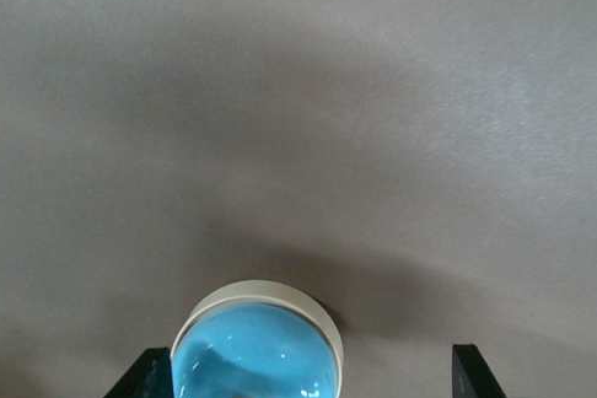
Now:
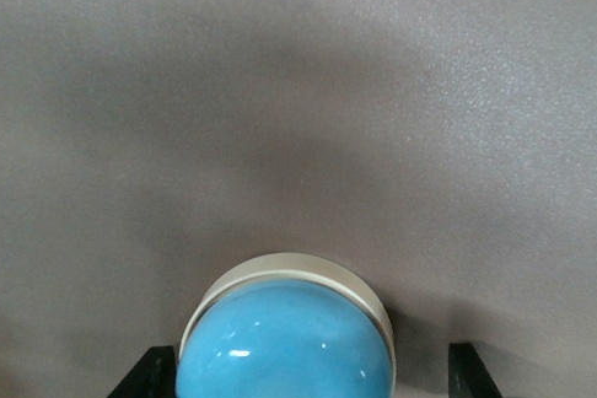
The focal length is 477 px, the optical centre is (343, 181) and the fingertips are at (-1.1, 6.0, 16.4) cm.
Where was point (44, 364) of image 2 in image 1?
[66, 363]
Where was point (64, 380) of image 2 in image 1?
[84, 375]
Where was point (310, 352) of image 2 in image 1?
[268, 360]
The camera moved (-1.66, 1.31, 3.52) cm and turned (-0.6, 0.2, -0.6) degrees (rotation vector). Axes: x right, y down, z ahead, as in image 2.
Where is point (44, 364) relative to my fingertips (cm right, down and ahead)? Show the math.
Same point in image 1: (66, 363)
Lens distortion: small, but there's too little parallax to triangulate reliably
Depth ~ 15.3 cm
Right of the camera = (x - centre x) * depth / focal length = (44 - 343) * 15.3 / 477 = -9.6 cm
Down from the camera = (y - centre y) * depth / focal length = (364 - 181) * 15.3 / 477 = 5.9 cm
From the fingertips = (right, down, depth) - fingertips = (-9.6, 5.9, 15.3) - (-1.1, 6.0, 16.4) = (-8.5, -0.1, -1.1) cm
Would closing now pinch that exact spot? no
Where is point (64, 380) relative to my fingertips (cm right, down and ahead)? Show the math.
Same point in image 1: (84, 375)
Lens distortion: small, but there's too little parallax to triangulate reliably
Depth ~ 15.4 cm
Right of the camera = (x - centre x) * depth / focal length = (64 - 343) * 15.4 / 477 = -9.0 cm
Down from the camera = (y - centre y) * depth / focal length = (380 - 181) * 15.4 / 477 = 6.4 cm
From the fingertips = (right, down, depth) - fingertips = (-9.0, 6.4, 15.4) - (-1.1, 6.0, 16.4) = (-7.9, 0.4, -1.0) cm
Would closing now pinch that exact spot? no
